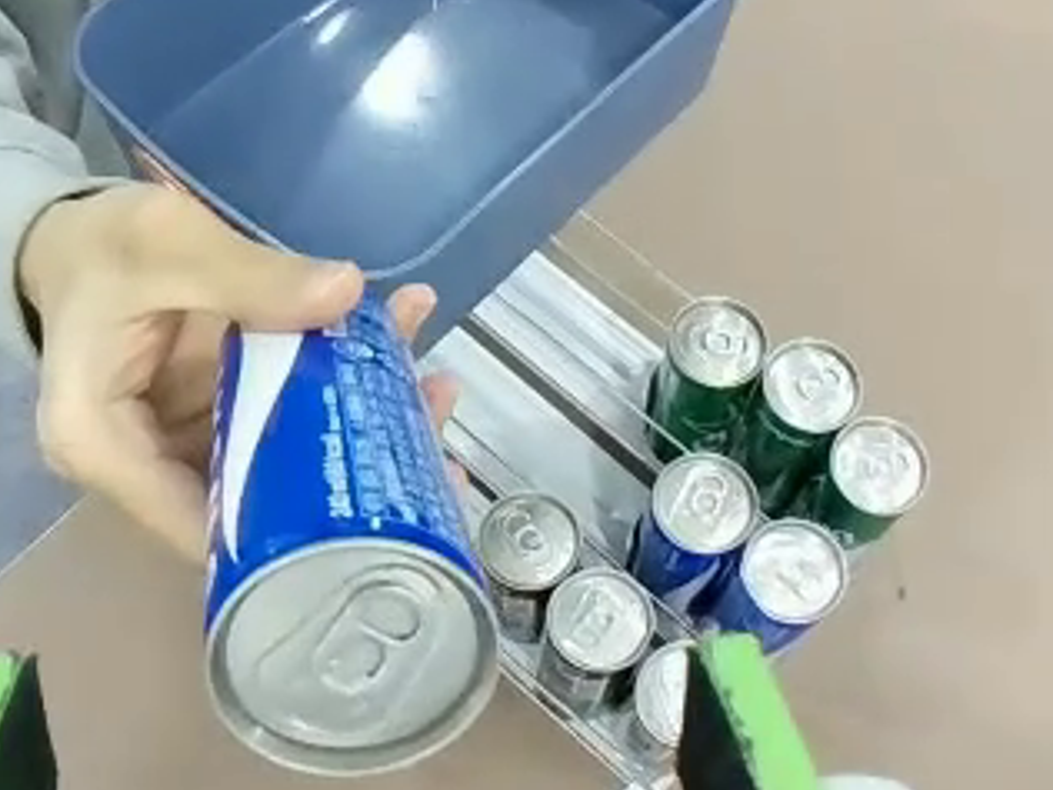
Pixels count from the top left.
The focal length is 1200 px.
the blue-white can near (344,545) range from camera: 0.205 m
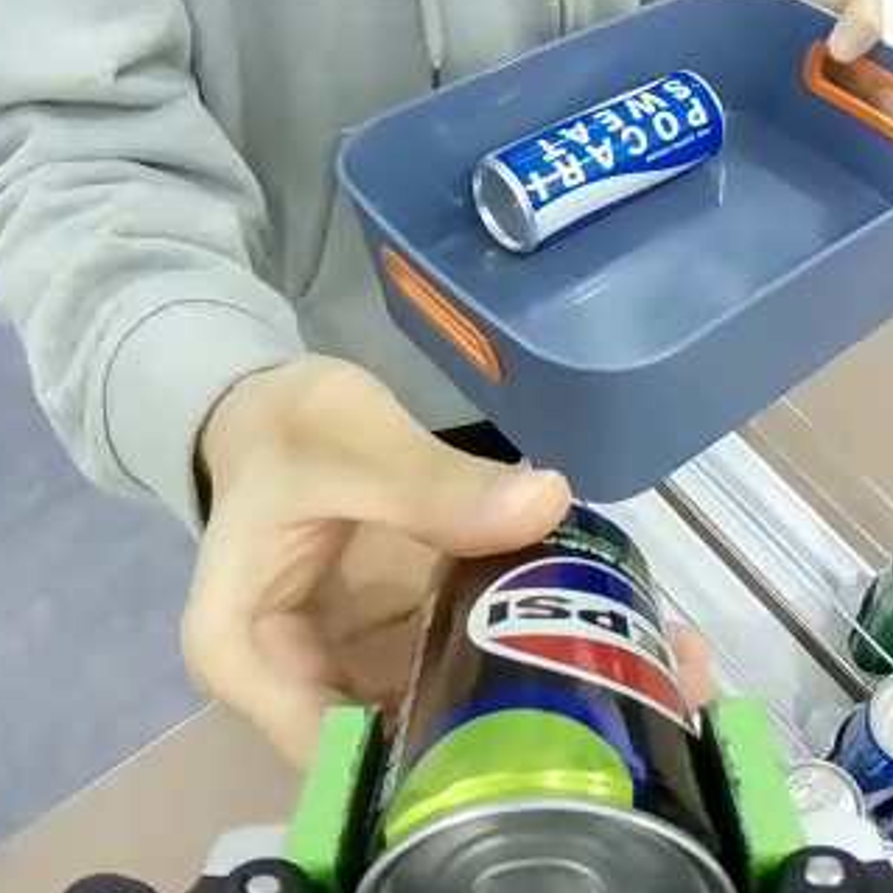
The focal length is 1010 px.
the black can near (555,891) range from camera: 0.106 m
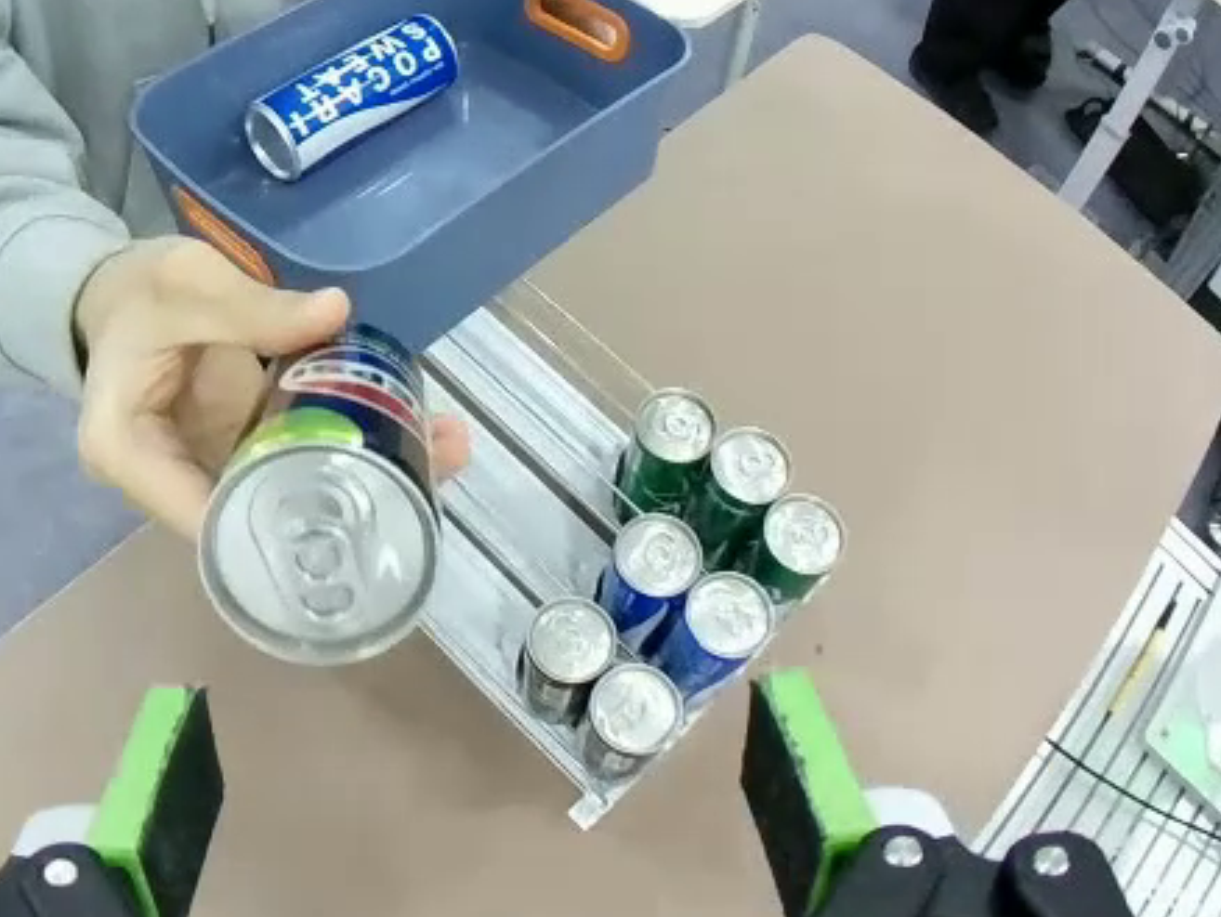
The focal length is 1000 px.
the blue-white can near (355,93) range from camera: 0.567 m
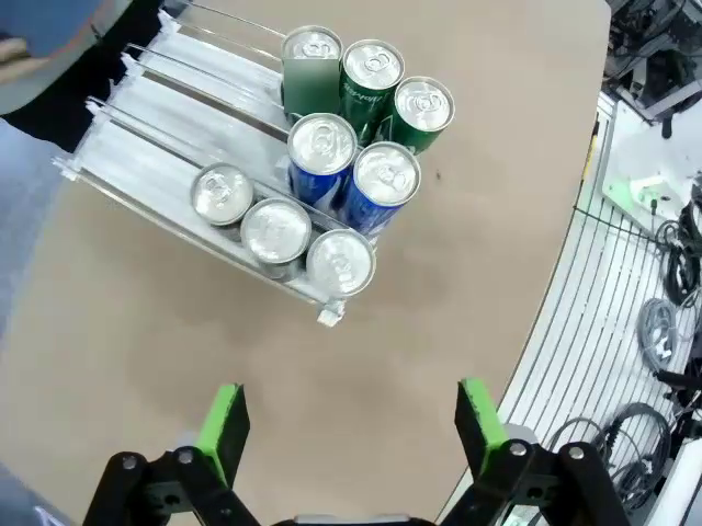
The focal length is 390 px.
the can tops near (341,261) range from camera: 0.300 m
